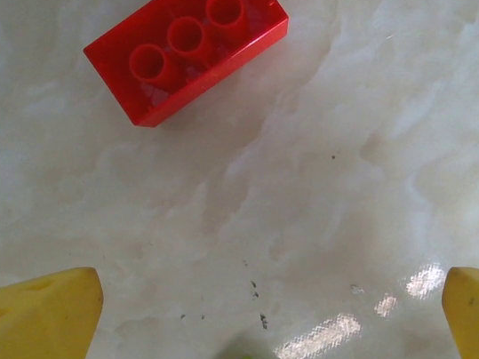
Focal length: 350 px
- Before approaching the single red brick seen at <187, 35>, how far must I move horizontally and vertically to be lined up? Roughly is fine.
- The alignment correction needed for the single red brick seen at <187, 35> in the gripper frame is 1 in to the left and 2 in up.
- Determine the axial distance between the fingertips and the single red brick seen at <187, 35>. Roughly is fine.
- Ignoring sideways offset, the single red brick seen at <187, 35> is ahead of the fingertips along the approach axis by 2 in.
